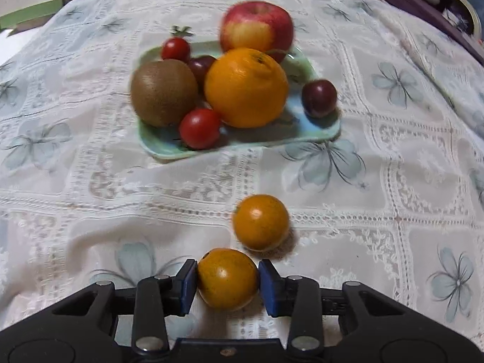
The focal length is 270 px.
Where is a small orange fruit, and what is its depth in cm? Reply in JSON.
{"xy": [227, 279], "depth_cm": 13.5}
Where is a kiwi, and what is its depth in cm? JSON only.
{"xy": [164, 92], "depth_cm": 19.0}
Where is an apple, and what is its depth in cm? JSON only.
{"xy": [256, 25], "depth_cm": 19.5}
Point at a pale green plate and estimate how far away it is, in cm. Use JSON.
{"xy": [318, 128], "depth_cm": 24.0}
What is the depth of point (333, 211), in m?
0.198
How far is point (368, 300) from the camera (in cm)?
8.3
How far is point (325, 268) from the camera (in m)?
0.179
